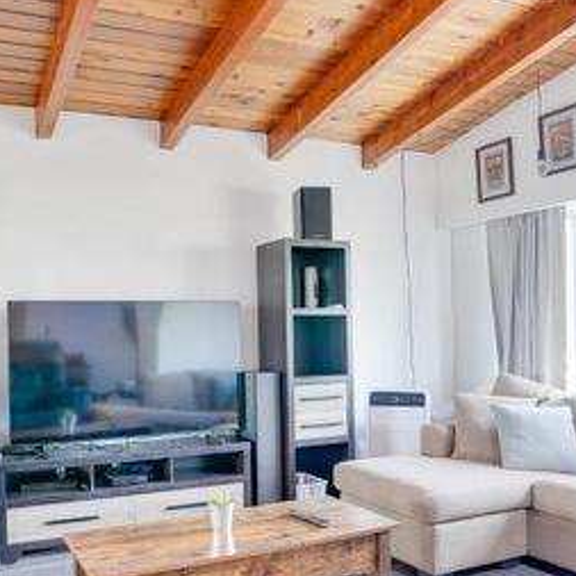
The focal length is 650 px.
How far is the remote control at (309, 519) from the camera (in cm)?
250.9
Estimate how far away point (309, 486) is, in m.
4.018
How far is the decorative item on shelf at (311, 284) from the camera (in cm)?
438.7
